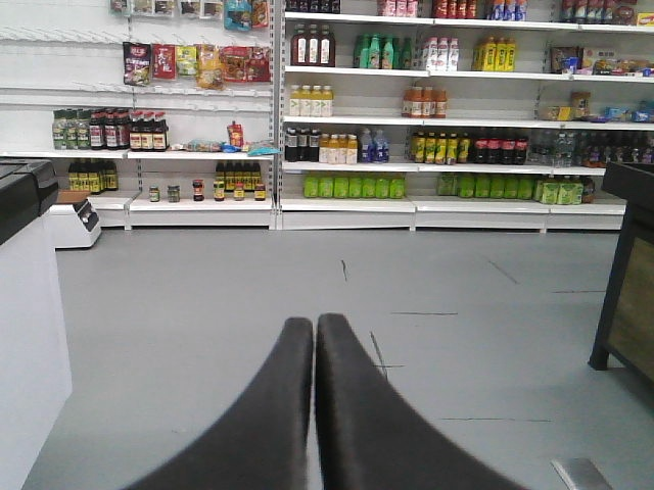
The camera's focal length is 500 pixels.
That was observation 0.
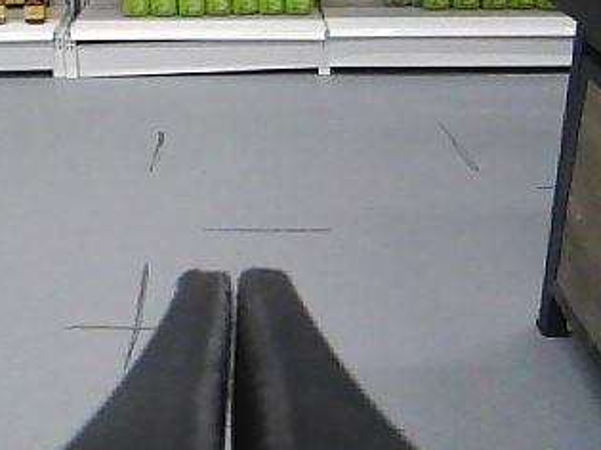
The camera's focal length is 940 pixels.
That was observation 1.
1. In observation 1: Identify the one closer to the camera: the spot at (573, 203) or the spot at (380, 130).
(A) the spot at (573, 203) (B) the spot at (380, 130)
A
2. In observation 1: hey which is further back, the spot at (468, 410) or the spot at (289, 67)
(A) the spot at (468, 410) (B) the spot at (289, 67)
B
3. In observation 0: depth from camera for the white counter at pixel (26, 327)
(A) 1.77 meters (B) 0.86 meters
B
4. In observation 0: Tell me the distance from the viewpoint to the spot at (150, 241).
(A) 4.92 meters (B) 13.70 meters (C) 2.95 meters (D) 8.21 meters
C
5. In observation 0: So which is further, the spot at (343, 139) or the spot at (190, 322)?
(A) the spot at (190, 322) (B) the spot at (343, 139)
B
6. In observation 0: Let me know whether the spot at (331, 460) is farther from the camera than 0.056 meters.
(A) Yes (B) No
A
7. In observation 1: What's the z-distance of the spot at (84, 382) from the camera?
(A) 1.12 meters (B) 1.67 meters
B
